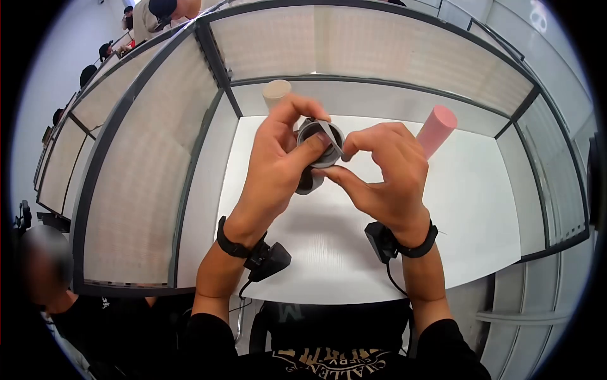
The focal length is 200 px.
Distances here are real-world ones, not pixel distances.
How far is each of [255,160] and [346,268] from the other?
0.307m

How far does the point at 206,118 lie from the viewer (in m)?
0.381

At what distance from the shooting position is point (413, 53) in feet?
1.059

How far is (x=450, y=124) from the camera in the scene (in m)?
0.291

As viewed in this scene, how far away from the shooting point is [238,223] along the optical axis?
0.656 feet

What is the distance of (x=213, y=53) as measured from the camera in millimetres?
333

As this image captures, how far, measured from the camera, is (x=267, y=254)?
0.755 ft

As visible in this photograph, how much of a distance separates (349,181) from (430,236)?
0.143m

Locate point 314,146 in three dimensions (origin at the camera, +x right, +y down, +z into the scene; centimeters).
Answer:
(0.6, -3.3, 18.4)

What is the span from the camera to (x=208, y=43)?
307 millimetres

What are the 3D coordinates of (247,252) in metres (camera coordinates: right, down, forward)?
(-0.077, 0.091, 0.232)

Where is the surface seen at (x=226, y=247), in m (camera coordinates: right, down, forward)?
(-0.105, 0.084, 0.226)

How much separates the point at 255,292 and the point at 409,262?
310 mm

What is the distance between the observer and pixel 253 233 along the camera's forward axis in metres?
0.219

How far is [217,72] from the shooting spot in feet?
1.237
